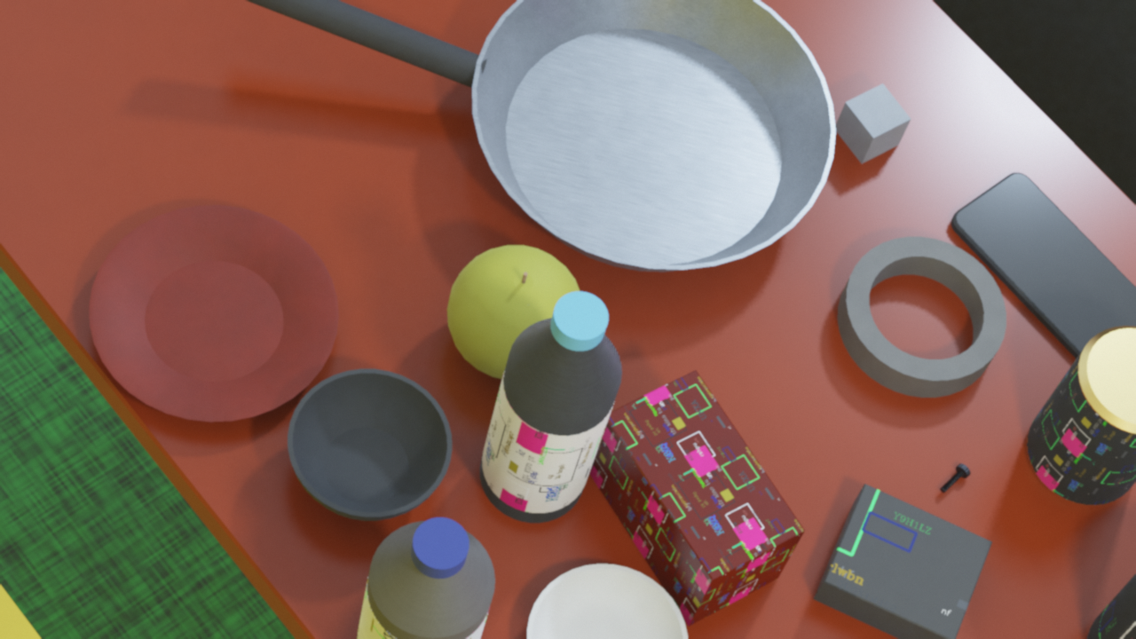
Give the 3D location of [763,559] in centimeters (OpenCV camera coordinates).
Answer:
(11.5, 14.0, 143.2)

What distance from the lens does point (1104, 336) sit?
1.479 m

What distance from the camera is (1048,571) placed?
1.522 metres

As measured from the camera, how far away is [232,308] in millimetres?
1523

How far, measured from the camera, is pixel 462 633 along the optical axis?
1.331 meters

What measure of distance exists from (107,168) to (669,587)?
17.67 inches

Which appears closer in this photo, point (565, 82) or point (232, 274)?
point (232, 274)

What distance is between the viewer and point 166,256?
152.8 cm

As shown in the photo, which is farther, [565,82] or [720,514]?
[565,82]

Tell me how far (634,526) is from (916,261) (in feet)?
0.903

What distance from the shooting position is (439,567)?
4.236ft

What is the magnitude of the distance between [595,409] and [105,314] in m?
0.330

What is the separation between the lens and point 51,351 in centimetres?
251.6

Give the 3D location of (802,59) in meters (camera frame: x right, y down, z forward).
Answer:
(0.157, -0.173, 1.633)

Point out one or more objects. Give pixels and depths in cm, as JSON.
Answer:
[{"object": "pan", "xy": [634, 119], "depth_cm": 163.5}, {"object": "bolt", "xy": [960, 473], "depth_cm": 153.8}]

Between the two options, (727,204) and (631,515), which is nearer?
(631,515)

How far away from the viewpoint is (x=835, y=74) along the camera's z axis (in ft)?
5.518

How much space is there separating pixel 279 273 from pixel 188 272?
56 millimetres
